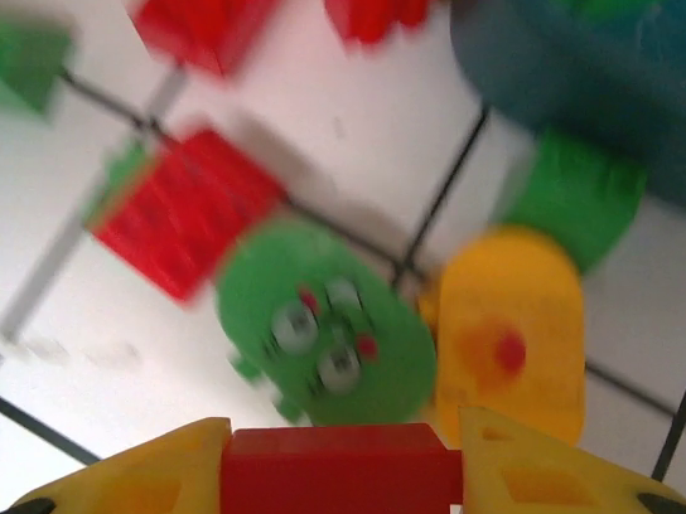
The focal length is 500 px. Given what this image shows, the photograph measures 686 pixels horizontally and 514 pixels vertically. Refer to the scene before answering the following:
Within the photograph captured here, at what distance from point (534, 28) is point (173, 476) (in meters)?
0.118

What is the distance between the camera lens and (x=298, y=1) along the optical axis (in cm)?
17.9

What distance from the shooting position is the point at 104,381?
151 millimetres

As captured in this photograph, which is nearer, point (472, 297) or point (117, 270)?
point (472, 297)

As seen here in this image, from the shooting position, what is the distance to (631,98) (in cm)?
11.7

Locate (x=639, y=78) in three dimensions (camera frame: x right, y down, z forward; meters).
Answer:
(0.064, -0.038, 0.109)

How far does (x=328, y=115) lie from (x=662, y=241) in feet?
0.396

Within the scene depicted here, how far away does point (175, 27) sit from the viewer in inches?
5.94

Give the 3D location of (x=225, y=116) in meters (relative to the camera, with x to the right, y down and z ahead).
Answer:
(-0.040, -0.048, 0.169)

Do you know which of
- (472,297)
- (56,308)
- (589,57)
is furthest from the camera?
(56,308)

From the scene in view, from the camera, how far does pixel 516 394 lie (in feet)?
0.416

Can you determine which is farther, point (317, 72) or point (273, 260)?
point (317, 72)

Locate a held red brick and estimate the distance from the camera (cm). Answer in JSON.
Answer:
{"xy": [333, 495], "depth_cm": 7.1}

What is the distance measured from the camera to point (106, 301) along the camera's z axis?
0.511ft

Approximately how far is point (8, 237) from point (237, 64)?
95 mm

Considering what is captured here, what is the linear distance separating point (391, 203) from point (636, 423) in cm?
10.4

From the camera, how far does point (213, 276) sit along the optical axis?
12.9cm

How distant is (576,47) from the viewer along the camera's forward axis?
0.361 feet
